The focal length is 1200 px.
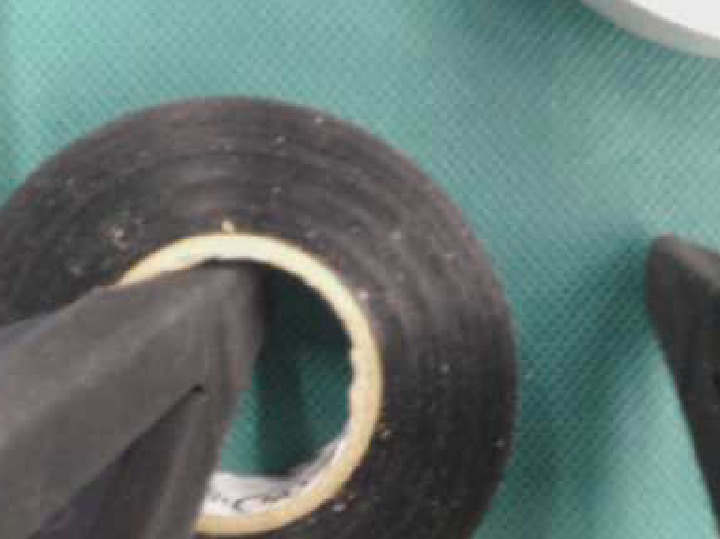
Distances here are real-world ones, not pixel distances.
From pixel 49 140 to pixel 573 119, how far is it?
0.224ft

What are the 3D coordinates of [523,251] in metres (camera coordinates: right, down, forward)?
(0.022, -0.002, 0.159)

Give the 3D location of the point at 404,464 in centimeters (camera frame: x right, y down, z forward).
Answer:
(0.5, 2.3, 14.3)

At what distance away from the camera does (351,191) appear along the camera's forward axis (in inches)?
5.48

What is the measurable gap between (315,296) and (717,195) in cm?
5.5

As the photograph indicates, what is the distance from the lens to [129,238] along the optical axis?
0.140 meters

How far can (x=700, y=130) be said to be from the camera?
156mm

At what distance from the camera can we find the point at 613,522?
16.2cm

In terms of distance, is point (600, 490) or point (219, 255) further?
point (600, 490)

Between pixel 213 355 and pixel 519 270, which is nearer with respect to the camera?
pixel 213 355

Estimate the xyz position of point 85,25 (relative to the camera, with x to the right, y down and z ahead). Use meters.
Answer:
(-0.035, -0.032, 0.156)

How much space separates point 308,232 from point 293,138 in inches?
0.44

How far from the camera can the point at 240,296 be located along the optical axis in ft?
0.471

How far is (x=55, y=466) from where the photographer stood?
9.9cm

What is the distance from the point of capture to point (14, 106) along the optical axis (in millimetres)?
157

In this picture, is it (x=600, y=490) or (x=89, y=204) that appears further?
(x=600, y=490)

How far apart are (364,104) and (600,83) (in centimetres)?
3.1

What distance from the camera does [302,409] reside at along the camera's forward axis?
0.529ft

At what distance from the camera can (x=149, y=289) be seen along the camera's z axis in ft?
0.440

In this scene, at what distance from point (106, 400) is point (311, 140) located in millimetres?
44
